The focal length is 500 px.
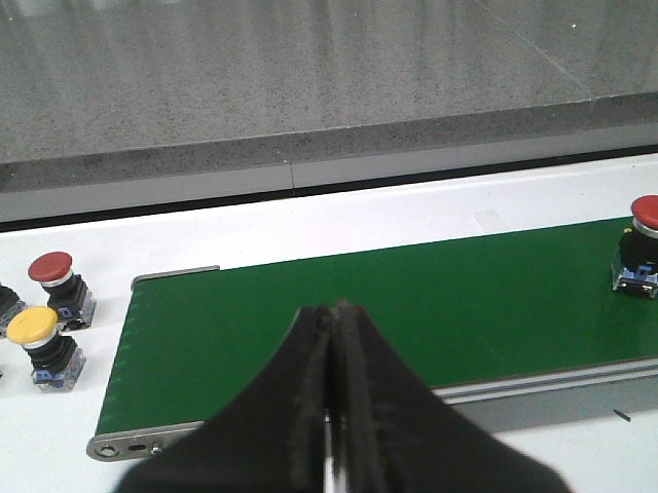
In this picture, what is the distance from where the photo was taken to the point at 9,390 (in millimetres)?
451

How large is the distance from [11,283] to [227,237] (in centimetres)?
23.9

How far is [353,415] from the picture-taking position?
0.244 ft

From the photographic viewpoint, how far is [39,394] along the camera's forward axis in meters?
0.446

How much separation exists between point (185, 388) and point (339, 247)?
25.9 centimetres

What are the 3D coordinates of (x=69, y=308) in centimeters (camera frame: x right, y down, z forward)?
(-24.9, 8.1, 48.7)

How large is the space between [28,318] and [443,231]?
16.78 inches

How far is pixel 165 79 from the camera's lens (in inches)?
29.55

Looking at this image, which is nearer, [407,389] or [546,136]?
[407,389]

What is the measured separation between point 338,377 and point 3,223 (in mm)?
685

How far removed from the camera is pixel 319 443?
2.69 inches

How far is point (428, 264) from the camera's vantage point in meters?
0.449

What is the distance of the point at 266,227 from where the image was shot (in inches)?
24.21

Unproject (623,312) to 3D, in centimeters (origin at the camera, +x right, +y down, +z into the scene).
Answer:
(22.5, 6.8, 39.0)

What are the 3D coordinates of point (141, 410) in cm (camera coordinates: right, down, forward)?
(-13.1, 13.0, 35.4)

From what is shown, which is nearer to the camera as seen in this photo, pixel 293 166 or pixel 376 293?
pixel 376 293

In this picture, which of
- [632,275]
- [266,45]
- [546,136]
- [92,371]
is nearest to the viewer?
[632,275]

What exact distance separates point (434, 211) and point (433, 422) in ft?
1.865

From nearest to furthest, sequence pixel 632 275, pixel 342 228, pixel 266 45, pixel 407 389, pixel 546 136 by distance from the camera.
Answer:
pixel 407 389 < pixel 632 275 < pixel 342 228 < pixel 546 136 < pixel 266 45

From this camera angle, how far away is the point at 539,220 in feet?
1.960

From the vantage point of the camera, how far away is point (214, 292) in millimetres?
440

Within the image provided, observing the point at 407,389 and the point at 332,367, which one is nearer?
the point at 407,389

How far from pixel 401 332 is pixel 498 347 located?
71 millimetres
